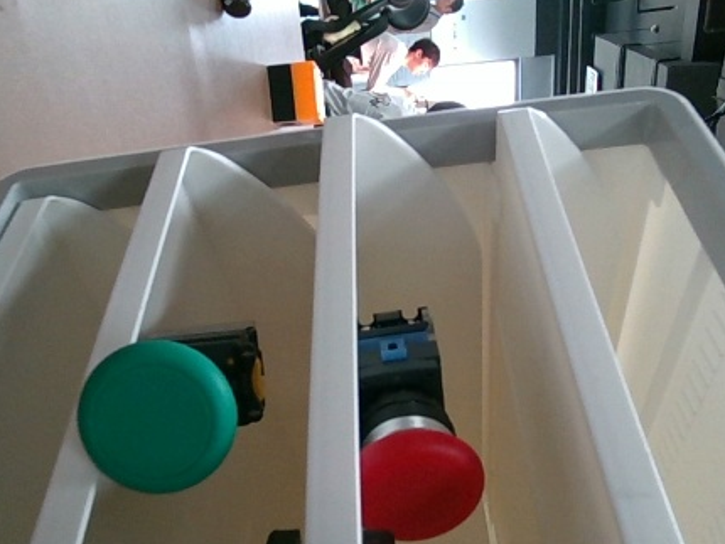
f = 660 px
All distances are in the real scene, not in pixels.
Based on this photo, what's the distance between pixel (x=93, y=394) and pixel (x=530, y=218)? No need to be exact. Roughly 14 centimetres
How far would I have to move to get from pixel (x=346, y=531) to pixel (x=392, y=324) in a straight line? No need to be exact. Roughly 9 centimetres
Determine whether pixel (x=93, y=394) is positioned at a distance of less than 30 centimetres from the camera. Yes
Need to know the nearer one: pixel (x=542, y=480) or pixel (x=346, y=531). Pixel (x=346, y=531)
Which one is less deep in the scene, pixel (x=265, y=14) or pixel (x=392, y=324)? Pixel (x=392, y=324)
